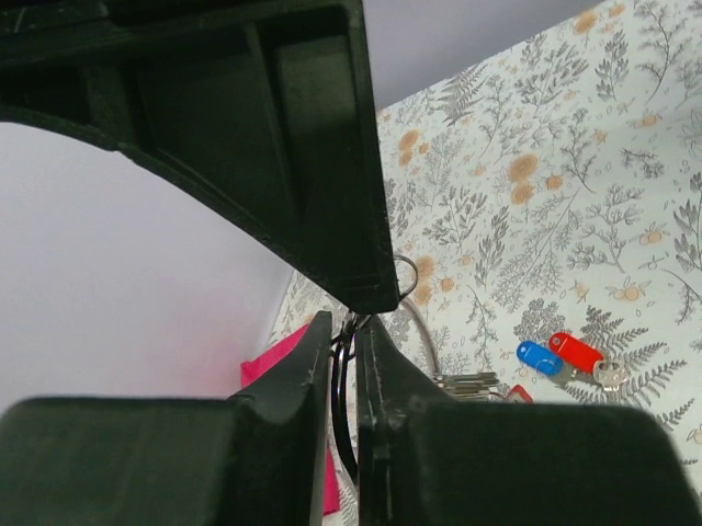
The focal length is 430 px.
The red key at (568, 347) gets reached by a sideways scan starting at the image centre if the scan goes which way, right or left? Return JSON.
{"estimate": "right"}
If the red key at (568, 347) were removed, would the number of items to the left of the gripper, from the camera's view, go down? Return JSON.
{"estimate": "no"}
